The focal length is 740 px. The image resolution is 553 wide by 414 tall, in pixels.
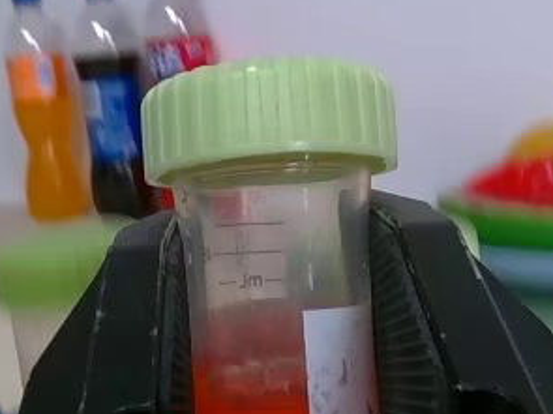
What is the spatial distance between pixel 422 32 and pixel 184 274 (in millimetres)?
557

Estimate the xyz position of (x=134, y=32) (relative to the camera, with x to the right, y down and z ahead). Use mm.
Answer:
(-141, -172, 726)

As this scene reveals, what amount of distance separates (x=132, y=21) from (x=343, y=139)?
0.69 meters

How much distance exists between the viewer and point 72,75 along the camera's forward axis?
77.6 cm

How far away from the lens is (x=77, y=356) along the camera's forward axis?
69mm

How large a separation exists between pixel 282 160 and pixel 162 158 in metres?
0.01

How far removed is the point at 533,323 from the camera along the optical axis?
7.2cm

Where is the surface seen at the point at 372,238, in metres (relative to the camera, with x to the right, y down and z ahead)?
(0.012, 0.004, 0.094)

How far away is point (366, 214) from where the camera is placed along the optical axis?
0.307 feet

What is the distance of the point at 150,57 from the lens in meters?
0.69

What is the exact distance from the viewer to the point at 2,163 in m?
0.87

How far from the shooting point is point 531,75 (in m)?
0.58

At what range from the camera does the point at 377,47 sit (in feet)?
2.08

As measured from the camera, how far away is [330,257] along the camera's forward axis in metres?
0.09

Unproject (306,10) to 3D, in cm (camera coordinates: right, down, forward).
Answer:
(2.5, -17.3, 65.8)

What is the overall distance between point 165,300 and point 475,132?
55.9 centimetres

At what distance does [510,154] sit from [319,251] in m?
0.51
